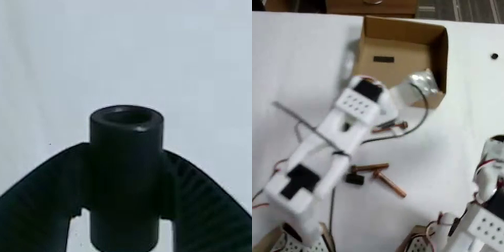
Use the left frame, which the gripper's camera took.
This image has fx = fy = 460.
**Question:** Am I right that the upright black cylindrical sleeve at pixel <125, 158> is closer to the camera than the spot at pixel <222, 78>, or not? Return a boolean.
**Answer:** true

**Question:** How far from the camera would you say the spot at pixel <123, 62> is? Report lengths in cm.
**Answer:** approx. 30.0 centimetres

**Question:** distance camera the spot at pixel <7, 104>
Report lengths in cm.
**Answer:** approx. 27.4 centimetres

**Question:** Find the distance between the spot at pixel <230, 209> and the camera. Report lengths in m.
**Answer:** approx. 0.107 metres

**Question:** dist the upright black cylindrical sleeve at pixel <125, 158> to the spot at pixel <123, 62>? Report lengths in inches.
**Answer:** approx. 7.3 inches

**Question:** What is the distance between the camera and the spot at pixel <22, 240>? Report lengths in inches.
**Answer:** approx. 3.8 inches

